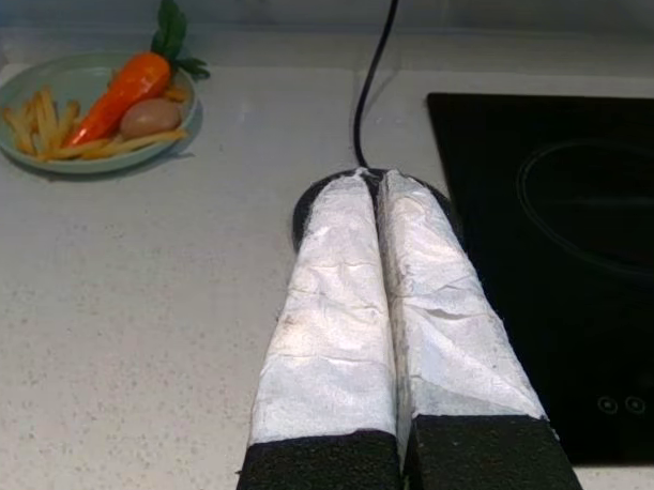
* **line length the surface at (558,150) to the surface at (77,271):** 45.6 centimetres
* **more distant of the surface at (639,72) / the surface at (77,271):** the surface at (639,72)
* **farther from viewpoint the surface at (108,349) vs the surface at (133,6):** the surface at (133,6)
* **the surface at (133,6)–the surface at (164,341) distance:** 41.5 centimetres
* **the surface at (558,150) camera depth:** 68.0 centimetres
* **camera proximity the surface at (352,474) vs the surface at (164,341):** the surface at (352,474)
